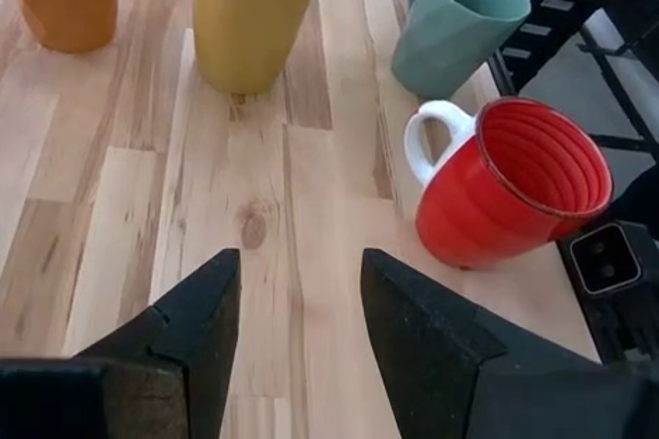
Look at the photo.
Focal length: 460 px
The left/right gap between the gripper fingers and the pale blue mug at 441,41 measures 0.136 m to the right.
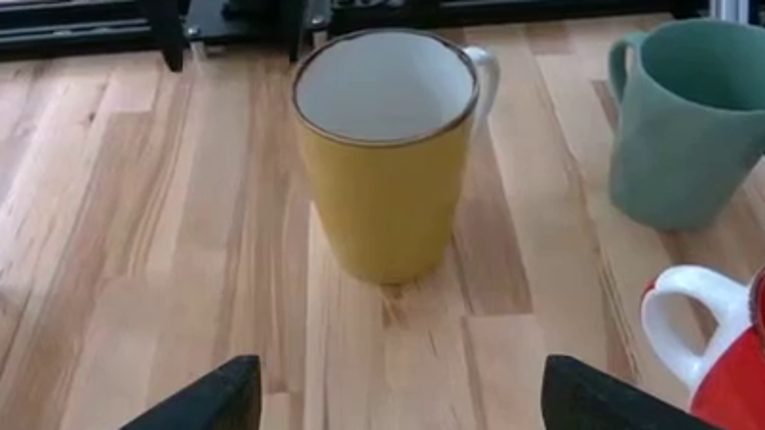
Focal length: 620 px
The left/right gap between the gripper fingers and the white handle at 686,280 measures 0.129 m to the right.
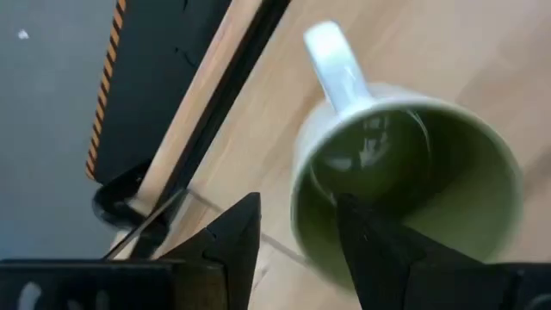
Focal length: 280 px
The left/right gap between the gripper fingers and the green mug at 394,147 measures 0.068 m to the right.
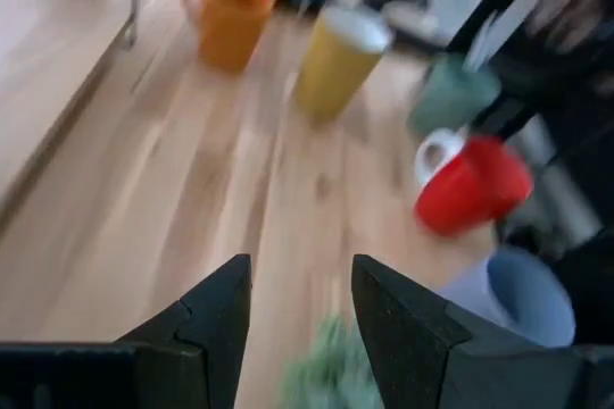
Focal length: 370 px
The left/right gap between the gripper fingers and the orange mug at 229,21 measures 0.063 m to the left.
